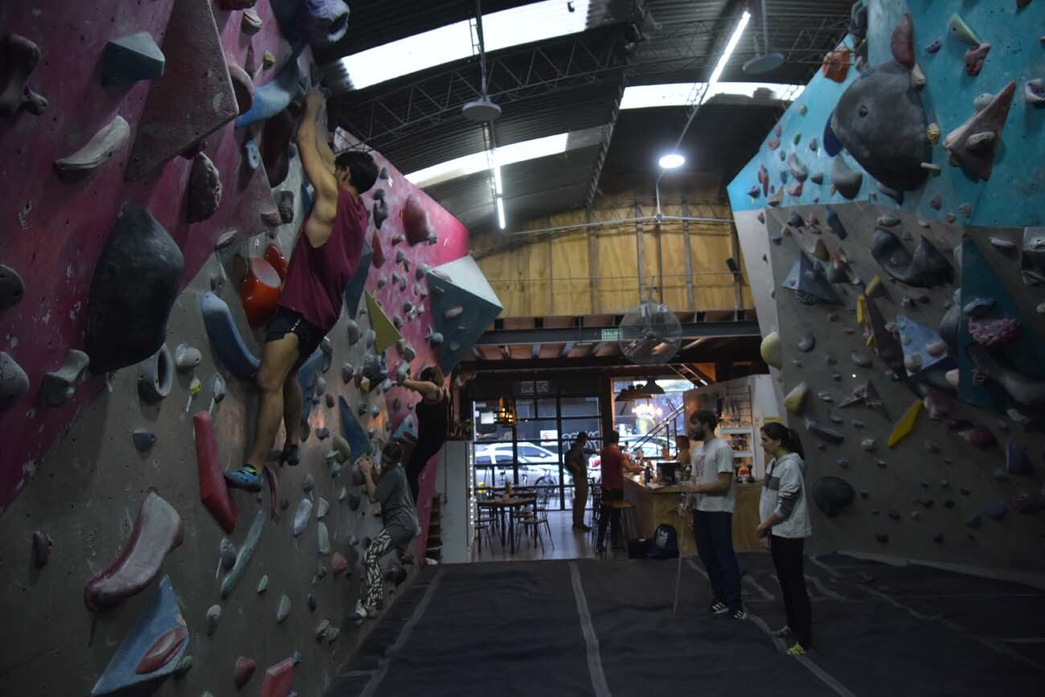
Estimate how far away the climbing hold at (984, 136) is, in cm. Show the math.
Edges: (1012, 81), (981, 180)
Real size: about 41.7 cm
Size in the image = sqrt((1012 - 981)^2 + (180 - 81)^2) = 104 px
Focal length: about 730 px
Depth = focal length * real size / size in the image = 730 * 41.7 / 104 = 292.7 cm
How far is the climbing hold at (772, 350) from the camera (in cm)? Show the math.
Edges: (773, 331), (777, 368)
Real size: about 30.9 cm
Size in the image = sqrt((777 - 773)^2 + (368 - 331)^2) = 37 px
Depth = focal length * real size / size in the image = 730 * 30.9 / 37 = 609.6 cm
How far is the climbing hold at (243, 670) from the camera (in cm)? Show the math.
Edges: (253, 658), (236, 687)
Real size: about 9.6 cm
Size in the image = sqrt((253 - 236)^2 + (687 - 658)^2) = 34 px
Depth = focal length * real size / size in the image = 730 * 9.6 / 34 = 206.1 cm
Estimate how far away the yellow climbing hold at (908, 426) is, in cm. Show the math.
Edges: (923, 400), (889, 447)
Real size: about 42.3 cm
Size in the image = sqrt((923 - 889)^2 + (447 - 400)^2) = 58 px
Depth = focal length * real size / size in the image = 730 * 42.3 / 58 = 532.4 cm
